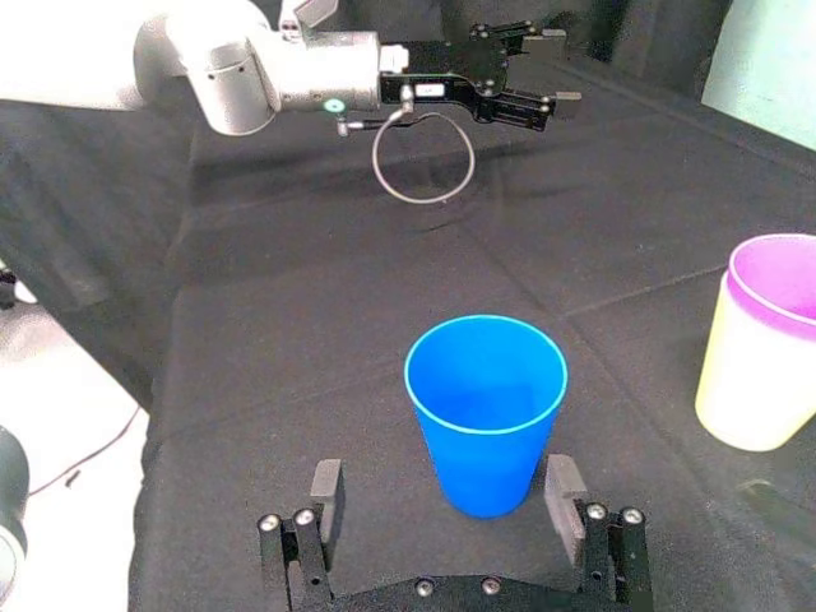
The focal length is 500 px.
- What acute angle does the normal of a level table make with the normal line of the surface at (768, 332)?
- 86 degrees
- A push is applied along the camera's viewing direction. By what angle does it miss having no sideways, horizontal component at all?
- 50 degrees
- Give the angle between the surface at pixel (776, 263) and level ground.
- 76 degrees
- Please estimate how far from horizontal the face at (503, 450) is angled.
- 82 degrees
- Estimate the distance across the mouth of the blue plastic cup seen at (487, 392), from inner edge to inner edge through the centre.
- 6.0 cm
